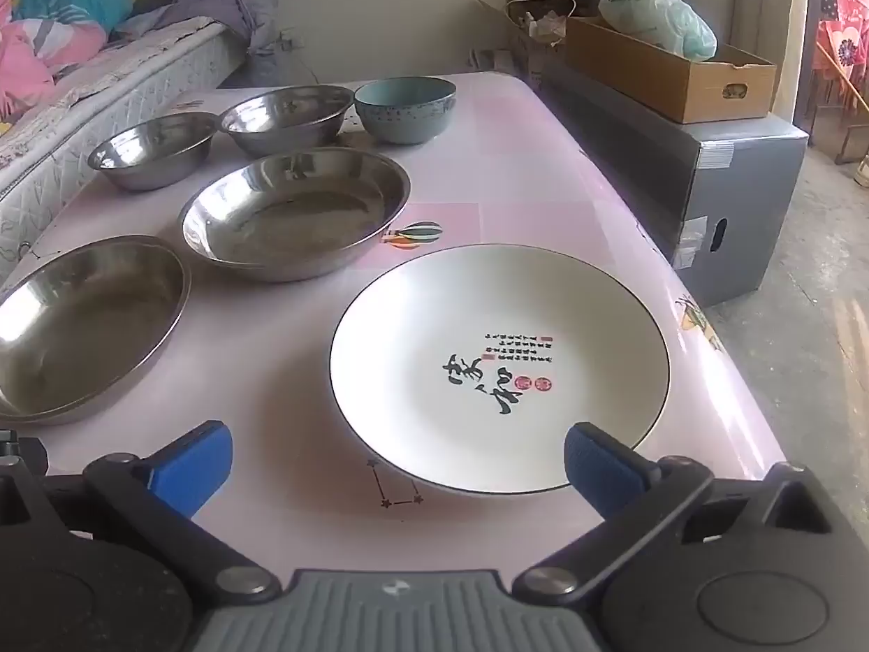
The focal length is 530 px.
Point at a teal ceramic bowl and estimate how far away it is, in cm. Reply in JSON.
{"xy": [398, 110], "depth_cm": 51.1}
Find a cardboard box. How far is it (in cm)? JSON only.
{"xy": [732, 84], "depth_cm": 76.4}
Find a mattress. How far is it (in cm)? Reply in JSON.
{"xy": [22, 186], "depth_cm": 73.7}
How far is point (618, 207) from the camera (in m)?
0.44
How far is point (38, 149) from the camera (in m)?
0.76
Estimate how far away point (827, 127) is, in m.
1.70
